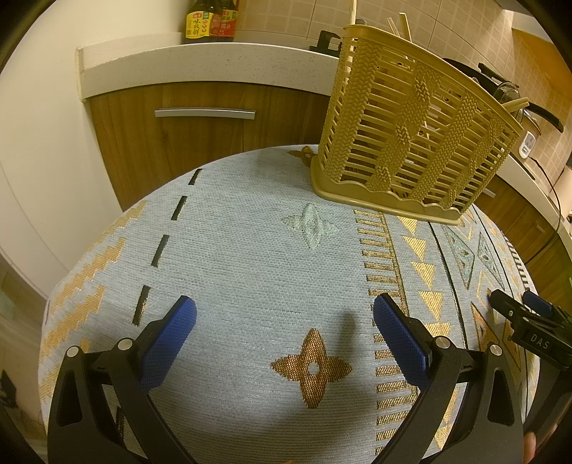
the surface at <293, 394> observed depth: 9.3 centimetres
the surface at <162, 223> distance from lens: 14.8 centimetres
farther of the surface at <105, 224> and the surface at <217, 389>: the surface at <105, 224>
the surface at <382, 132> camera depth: 13.4 centimetres
